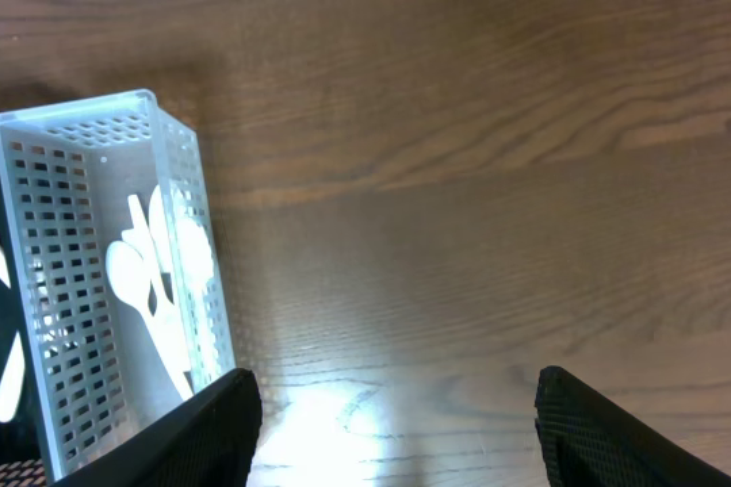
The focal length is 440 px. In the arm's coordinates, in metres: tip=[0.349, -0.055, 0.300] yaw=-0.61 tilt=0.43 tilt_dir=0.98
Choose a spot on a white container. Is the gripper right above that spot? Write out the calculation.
White container: pixel (88, 150)
Where the gripper would land: (394, 280)
Error right in the image ≈ -0.278 m
Error up in the image ≈ 0.117 m
Image right, in the arm's axes = (cos(yaw), sin(yaw)) = (cos(-0.61), sin(-0.61)) = (0.820, -0.573)
Image up, in the arm's axes = (-sin(yaw), cos(yaw)) = (0.573, 0.820)
Move = error right * image right + error up * image up = -0.278 * (0.820, -0.573) + 0.117 * (0.573, 0.820) = (-0.161, 0.255) m
Target = tip + move = (0.349, -0.055) + (-0.161, 0.255) = (0.188, 0.200) m
Length of the move = sqrt((-0.161)^2 + 0.255^2) = 0.302 m
Lined up (within 0.02 m)? 0.302 >= 0.02, so no
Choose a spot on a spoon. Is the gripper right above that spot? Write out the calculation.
Spoon: pixel (125, 263)
Where the gripper would land: (394, 280)
Error right in the image ≈ -0.246 m
Error up in the image ≈ 0.015 m
Image right, in the arm's axes = (cos(yaw), sin(yaw)) = (cos(-0.61), sin(-0.61)) = (0.820, -0.573)
Image up, in the arm's axes = (-sin(yaw), cos(yaw)) = (0.573, 0.820)
Move = error right * image right + error up * image up = -0.246 * (0.820, -0.573) + 0.015 * (0.573, 0.820) = (-0.193, 0.153) m
Target = tip + move = (0.349, -0.055) + (-0.193, 0.153) = (0.156, 0.098) m
Length of the move = sqrt((-0.193)^2 + 0.153^2) = 0.246 m
Lined up (within 0.02 m)? 0.246 >= 0.02, so no
